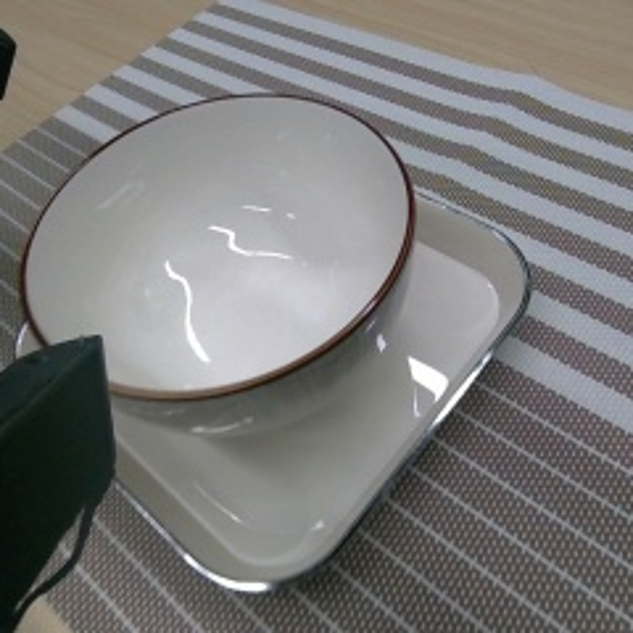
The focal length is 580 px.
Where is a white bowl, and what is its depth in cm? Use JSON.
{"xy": [164, 249], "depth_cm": 19.4}
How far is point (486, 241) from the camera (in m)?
0.215
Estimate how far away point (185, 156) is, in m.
0.199
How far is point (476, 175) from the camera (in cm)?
25.7
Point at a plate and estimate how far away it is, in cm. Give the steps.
Location: (257, 499)
Edge pixels: (161, 529), (530, 269)
Size in the image = √((530 - 161)² + (529 - 269)²) = 451 px
Real size ≈ 14.9 cm
Distance from the camera = focal length × real size / size in the image = 580 × 14.9 / 451 = 19.2 cm
